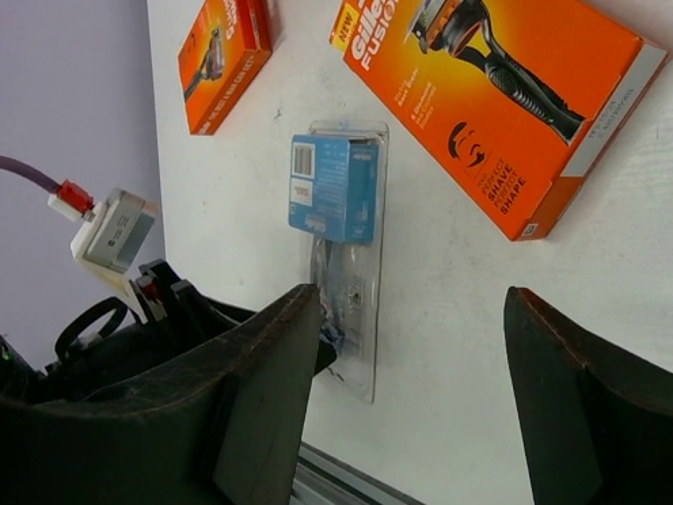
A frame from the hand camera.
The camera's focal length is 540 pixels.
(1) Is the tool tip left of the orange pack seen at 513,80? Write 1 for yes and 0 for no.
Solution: 1
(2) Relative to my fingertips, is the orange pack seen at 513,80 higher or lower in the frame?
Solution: higher
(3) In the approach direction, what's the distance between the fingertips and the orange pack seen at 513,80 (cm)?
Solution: 11.6 centimeters
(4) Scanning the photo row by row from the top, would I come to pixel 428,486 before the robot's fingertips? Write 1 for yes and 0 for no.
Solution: 0
